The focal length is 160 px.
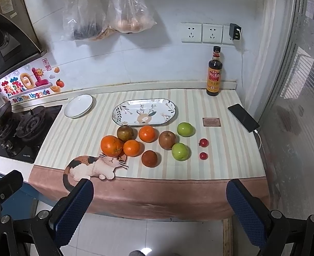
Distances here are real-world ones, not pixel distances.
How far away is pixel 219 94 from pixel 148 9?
51.7 centimetres

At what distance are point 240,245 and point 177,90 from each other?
102.4 centimetres

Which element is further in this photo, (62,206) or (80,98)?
(80,98)

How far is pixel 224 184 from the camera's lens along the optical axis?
465 mm

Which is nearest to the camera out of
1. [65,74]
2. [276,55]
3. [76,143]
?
[276,55]

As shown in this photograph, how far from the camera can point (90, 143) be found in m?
0.637

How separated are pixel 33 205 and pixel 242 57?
202.5 centimetres

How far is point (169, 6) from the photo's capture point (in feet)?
1.619

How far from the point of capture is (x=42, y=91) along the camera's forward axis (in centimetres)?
85.5

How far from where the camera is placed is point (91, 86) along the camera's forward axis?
2.744ft

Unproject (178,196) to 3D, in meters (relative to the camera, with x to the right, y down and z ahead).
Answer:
(0.068, 0.211, 0.461)

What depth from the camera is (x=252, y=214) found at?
69 millimetres

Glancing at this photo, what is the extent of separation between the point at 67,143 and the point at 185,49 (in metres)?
0.678

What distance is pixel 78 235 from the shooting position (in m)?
1.004

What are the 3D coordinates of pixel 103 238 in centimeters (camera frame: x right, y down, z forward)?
(-43.1, 86.7, 99.2)

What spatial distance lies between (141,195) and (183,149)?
20.4 centimetres

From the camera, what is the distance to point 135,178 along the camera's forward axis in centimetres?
51.6

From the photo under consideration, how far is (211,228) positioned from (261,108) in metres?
0.918

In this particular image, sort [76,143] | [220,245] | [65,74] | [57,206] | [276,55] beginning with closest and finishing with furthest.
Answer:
1. [57,206]
2. [276,55]
3. [76,143]
4. [65,74]
5. [220,245]

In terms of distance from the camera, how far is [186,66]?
0.714 metres

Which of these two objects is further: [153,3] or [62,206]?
[153,3]

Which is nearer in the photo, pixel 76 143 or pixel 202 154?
pixel 202 154

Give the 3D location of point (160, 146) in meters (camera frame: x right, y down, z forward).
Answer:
(0.012, 0.067, 0.591)
